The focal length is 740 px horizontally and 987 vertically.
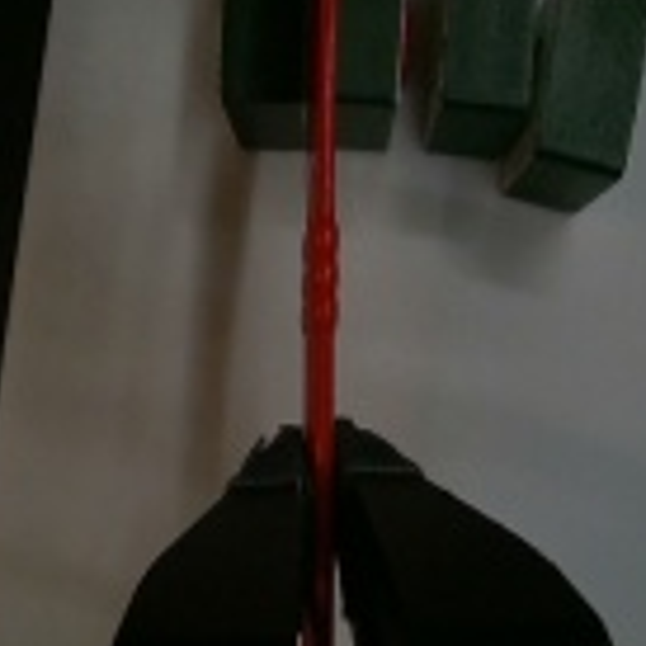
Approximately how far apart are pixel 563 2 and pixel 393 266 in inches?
2.49

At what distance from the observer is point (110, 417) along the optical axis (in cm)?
20.0

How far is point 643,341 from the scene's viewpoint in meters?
0.200

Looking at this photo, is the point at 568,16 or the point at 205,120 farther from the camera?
the point at 205,120

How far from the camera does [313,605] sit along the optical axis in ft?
0.363

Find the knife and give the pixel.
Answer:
(327, 120)

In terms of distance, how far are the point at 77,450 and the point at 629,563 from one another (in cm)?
14.9

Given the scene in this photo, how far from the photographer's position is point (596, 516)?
0.648 feet

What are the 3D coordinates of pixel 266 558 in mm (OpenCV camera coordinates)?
(-7, 21, 87)

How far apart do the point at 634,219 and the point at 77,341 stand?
0.501ft

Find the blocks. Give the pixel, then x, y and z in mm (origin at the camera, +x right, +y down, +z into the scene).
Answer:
[483, 11], at (36, -52, 169)

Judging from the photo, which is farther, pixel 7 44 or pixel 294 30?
pixel 7 44

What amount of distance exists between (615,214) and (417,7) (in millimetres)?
67

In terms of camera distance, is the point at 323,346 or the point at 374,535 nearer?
the point at 374,535

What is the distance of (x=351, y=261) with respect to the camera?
20.1cm

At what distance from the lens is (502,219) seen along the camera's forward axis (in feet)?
0.663

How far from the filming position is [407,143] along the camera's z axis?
0.666 feet

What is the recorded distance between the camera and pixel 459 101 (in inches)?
6.66

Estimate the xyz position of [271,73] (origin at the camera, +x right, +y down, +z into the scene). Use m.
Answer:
(-0.012, -0.043, 0.170)
